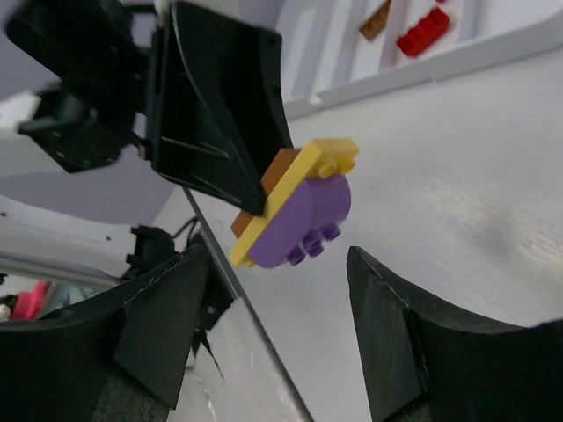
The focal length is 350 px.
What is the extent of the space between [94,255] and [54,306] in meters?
0.949

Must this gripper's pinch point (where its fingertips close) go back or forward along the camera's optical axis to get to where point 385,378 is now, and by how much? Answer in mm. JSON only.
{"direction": "back", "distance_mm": 64}

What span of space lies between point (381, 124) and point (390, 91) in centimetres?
4.9

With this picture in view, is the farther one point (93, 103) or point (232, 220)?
point (232, 220)

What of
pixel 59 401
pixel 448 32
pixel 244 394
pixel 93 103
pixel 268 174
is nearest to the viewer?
pixel 59 401

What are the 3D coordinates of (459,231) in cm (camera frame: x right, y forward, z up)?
(16.6, 33.4, -2.2)

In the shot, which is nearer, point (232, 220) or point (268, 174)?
point (268, 174)

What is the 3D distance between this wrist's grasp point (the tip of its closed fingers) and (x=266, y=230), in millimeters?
28

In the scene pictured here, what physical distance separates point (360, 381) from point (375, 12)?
50.4 cm

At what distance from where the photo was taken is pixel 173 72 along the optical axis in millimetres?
190

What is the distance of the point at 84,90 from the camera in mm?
249

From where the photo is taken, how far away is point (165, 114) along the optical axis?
19.6 cm

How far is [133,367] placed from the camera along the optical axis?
0.262ft

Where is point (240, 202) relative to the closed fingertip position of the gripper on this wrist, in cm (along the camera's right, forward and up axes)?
(-1.9, 3.0, 2.2)

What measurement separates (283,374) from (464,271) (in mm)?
245

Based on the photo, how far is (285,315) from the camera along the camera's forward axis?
17.86 inches

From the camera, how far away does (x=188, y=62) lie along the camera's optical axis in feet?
0.587

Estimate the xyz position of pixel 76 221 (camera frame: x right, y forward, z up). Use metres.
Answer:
(-0.285, 0.462, -0.016)

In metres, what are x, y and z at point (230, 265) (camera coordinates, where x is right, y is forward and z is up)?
(-0.096, 0.576, -0.095)

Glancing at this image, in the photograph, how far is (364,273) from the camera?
10.9 cm

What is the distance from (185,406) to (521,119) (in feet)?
1.946

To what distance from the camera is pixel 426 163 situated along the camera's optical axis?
38.6 centimetres

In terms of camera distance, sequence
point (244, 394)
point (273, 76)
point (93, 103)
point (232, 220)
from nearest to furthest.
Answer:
point (273, 76) → point (93, 103) → point (244, 394) → point (232, 220)

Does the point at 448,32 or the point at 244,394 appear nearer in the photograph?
the point at 448,32

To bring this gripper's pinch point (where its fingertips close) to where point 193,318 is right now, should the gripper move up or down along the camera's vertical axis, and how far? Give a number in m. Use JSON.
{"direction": "down", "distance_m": 0.022}

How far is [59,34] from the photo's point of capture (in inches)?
8.36

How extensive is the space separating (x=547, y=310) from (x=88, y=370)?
317 mm
